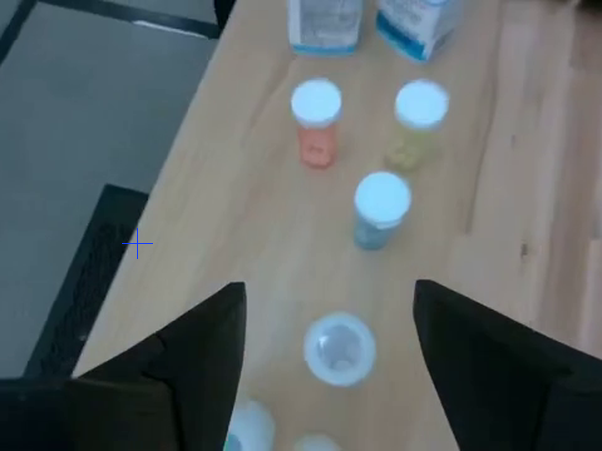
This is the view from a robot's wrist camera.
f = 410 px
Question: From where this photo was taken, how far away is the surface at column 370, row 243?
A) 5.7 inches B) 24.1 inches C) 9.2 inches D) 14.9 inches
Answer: C) 9.2 inches

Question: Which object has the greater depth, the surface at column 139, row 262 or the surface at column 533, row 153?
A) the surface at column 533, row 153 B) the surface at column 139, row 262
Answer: A) the surface at column 533, row 153

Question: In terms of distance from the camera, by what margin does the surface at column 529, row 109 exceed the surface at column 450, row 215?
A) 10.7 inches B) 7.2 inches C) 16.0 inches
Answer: B) 7.2 inches

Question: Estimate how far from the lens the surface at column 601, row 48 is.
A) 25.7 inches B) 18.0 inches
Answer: B) 18.0 inches

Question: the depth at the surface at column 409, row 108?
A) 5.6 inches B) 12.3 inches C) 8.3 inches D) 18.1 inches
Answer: C) 8.3 inches

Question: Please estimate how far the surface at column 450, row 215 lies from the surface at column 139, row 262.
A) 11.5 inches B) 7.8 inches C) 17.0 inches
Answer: B) 7.8 inches

